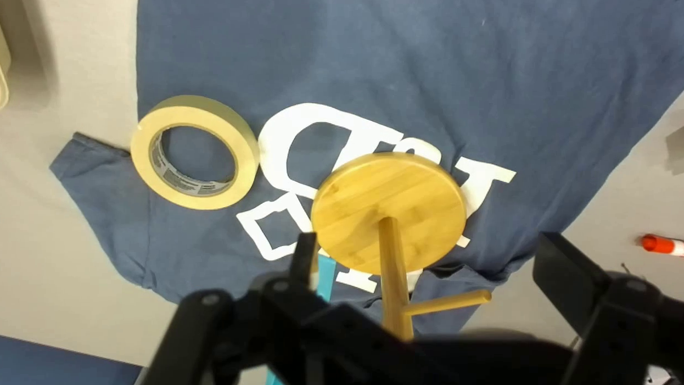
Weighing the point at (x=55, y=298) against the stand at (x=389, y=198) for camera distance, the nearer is the stand at (x=389, y=198).
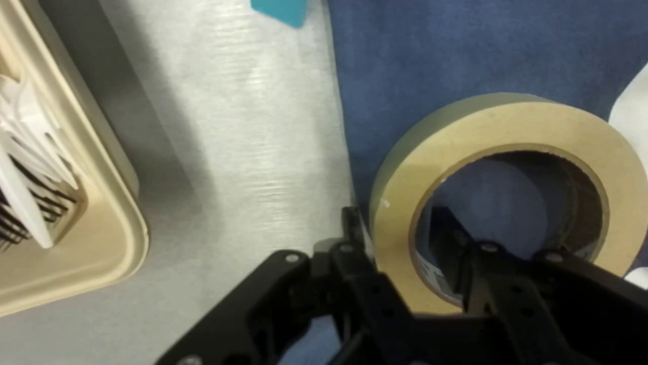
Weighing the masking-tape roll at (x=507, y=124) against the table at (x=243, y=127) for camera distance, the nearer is the masking-tape roll.
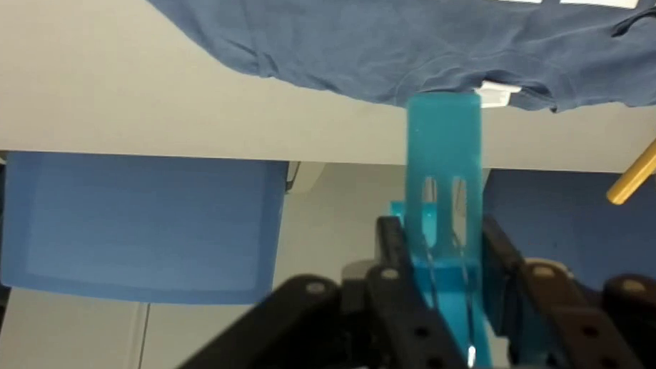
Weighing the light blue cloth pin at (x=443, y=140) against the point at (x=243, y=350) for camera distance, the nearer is the point at (x=243, y=350).
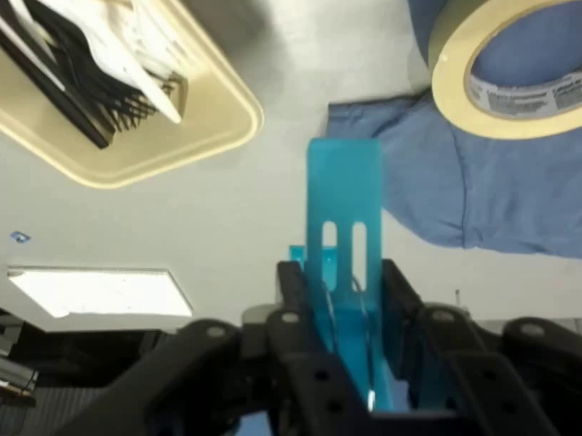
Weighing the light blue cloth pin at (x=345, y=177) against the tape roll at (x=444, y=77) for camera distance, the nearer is the light blue cloth pin.
